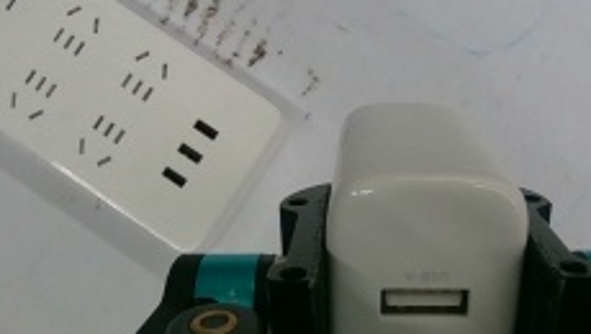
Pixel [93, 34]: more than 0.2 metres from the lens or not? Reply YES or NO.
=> YES
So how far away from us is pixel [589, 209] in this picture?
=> 0.283 metres
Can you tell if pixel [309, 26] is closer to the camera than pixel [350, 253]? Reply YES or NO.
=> NO
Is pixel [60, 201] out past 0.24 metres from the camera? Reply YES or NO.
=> YES
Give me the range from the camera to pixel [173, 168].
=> 0.282 metres
